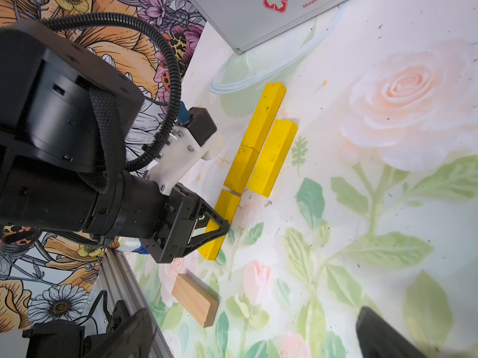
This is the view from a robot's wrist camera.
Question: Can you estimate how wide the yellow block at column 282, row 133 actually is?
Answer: I'd put it at 3.2 cm.

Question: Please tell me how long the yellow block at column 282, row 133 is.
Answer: around 9.1 cm

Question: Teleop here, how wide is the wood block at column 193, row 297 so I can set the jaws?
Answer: About 3.7 cm across.

